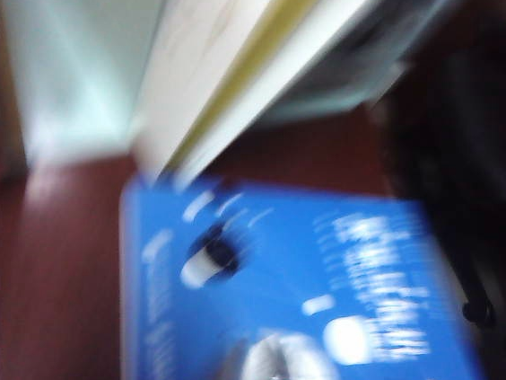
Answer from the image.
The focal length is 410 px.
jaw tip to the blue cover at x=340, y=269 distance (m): 0.191
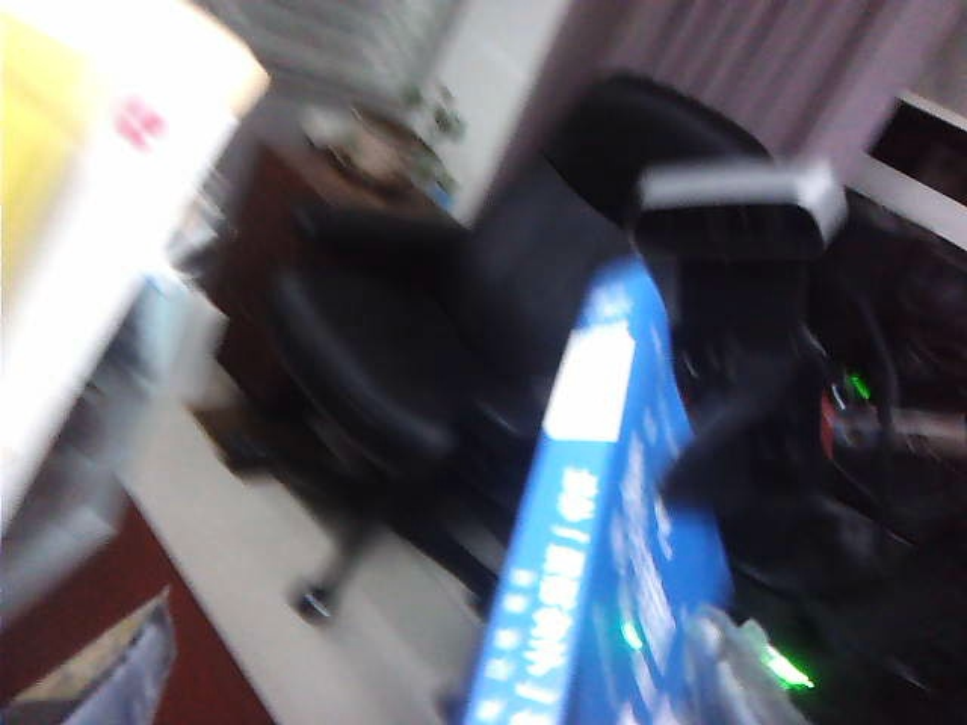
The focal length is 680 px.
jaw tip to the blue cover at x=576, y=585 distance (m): 0.040
